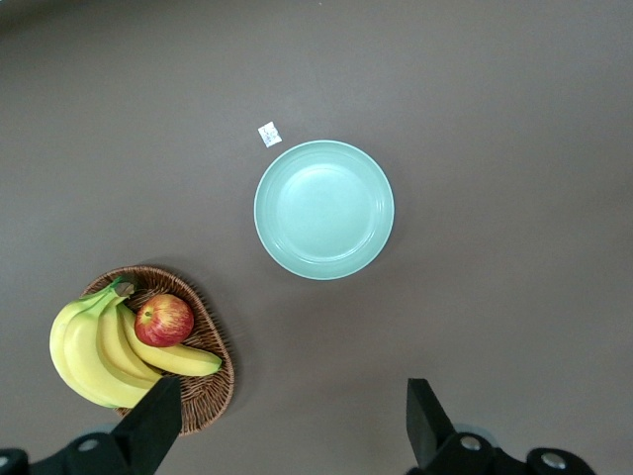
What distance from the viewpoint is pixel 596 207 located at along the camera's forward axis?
1.851 ft

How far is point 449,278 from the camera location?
1.910 feet

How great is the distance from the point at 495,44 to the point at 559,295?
383mm

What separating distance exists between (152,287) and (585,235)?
65.1 cm

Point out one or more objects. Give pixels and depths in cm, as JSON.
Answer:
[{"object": "small white scrap", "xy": [270, 135], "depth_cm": 54.5}, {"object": "red-yellow apple", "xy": [165, 320], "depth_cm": 52.4}, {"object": "brown wicker basket", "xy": [202, 395], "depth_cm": 60.5}]

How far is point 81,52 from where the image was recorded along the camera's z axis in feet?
1.729

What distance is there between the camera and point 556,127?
54.4 cm

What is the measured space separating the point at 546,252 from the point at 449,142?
0.741 ft

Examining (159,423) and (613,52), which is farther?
(613,52)

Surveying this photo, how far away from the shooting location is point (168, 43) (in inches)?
20.64

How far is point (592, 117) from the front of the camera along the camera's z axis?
54.2 cm

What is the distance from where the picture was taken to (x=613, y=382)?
2.009 feet

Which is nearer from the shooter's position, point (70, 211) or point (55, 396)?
point (70, 211)

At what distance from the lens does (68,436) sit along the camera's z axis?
2.062 ft

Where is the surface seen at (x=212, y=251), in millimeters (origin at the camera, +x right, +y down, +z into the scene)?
(-161, 15, 575)

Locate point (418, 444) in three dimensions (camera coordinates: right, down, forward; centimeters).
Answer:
(3.5, 7.1, 13.4)

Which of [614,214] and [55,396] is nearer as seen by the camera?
[614,214]

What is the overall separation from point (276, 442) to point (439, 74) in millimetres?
622
